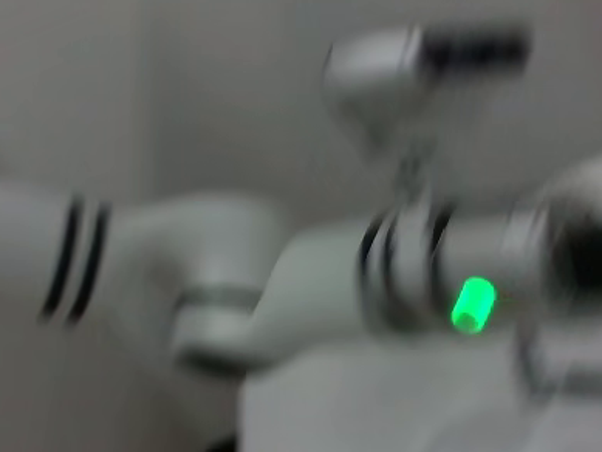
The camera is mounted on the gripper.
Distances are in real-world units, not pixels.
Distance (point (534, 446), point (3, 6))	114 cm
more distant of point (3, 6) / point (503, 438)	point (3, 6)
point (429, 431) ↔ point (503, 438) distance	5 cm
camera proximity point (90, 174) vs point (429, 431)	point (429, 431)
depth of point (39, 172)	152 cm
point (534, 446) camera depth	48 cm
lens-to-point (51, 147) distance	151 cm
